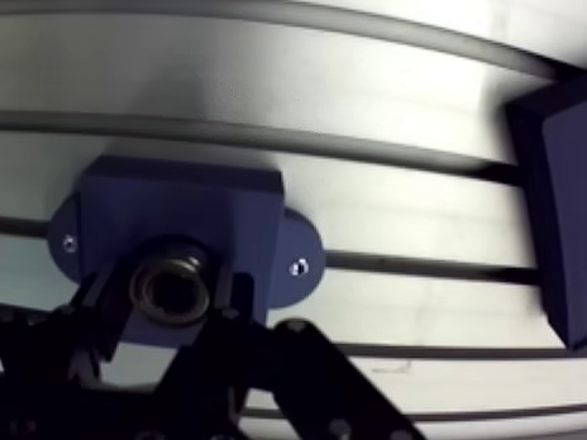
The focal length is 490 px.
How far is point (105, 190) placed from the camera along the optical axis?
166mm

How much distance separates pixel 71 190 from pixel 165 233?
2.06 inches

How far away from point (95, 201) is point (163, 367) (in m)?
0.10

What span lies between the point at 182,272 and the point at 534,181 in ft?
0.48

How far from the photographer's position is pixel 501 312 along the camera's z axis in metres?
0.23

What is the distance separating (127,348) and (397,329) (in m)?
0.13

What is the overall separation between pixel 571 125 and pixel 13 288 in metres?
0.26

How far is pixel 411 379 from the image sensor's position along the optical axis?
24.6 centimetres

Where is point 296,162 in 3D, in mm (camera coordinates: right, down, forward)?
(1, -23, 193)

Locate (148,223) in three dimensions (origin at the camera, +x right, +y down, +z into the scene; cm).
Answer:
(-5.3, 0.1, 17.2)

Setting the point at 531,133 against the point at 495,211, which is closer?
the point at 531,133

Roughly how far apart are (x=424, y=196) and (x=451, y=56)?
0.06 m

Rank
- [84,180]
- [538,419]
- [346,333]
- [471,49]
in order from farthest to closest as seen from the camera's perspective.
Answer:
[538,419] → [346,333] → [471,49] → [84,180]

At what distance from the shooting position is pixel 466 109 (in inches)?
7.36

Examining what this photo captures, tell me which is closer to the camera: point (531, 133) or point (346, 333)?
point (531, 133)

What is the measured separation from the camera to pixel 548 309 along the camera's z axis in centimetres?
22.2

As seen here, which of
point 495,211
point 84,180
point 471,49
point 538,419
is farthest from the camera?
point 538,419

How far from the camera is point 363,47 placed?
0.573ft

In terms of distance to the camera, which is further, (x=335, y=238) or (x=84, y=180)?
(x=335, y=238)

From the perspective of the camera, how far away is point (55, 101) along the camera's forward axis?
0.567 ft

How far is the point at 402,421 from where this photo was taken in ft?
0.31

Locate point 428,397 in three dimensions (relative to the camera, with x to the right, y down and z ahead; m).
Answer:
(0.077, 0.099, 0.253)

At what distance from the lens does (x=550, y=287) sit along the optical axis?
21.0cm
